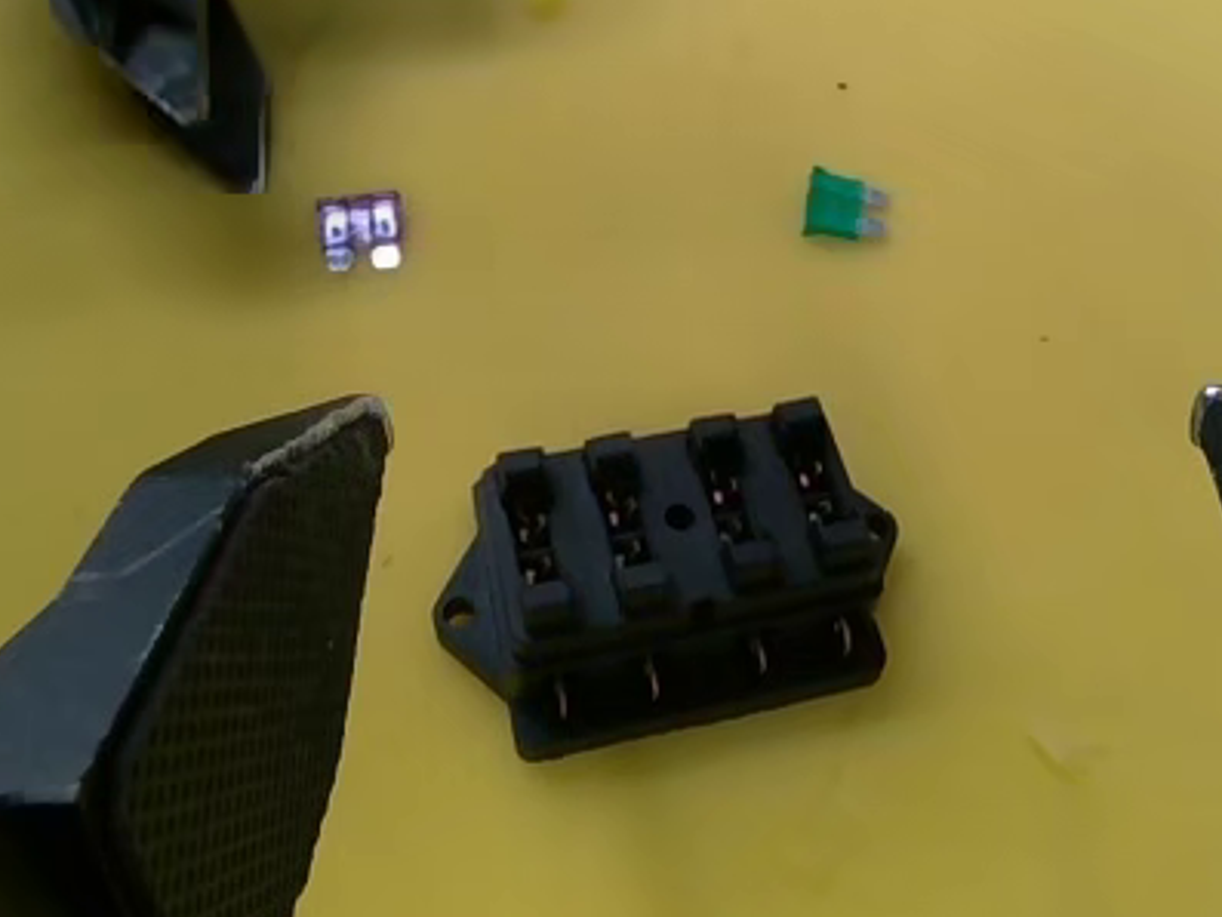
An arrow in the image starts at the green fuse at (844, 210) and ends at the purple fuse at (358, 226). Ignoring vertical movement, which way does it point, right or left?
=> left
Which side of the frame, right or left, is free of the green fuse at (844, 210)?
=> left
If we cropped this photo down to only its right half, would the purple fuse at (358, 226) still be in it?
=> no
